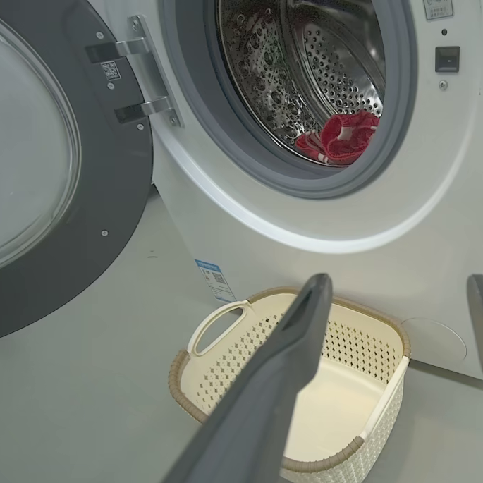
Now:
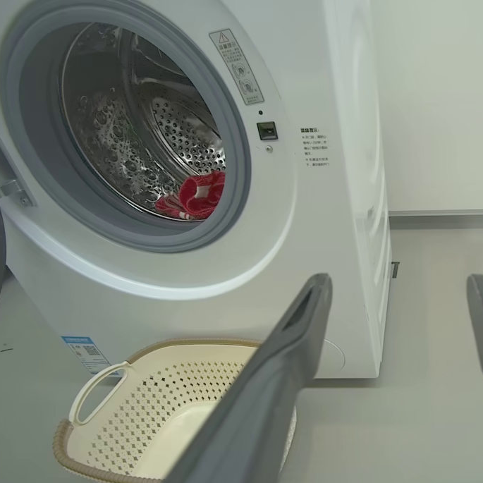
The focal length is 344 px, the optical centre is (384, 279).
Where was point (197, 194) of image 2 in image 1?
[340, 135]
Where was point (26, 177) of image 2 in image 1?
[177, 95]
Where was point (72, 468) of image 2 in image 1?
[180, 402]
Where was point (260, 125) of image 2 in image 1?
[440, 50]
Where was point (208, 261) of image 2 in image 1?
[340, 214]
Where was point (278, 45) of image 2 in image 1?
out of view
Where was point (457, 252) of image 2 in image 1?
out of view
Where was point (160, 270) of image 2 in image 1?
[290, 215]
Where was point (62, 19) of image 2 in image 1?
out of view
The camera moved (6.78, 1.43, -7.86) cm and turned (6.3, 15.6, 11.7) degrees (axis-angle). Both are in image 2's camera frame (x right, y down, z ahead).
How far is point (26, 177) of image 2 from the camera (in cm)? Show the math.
Match in image 1: (177, 95)
Lens distortion: too large to triangulate
Depth ≈ 43.3 cm
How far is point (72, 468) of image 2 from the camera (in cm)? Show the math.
Match in image 1: (180, 402)
Lens distortion: too large to triangulate
Depth ≈ 36.1 cm
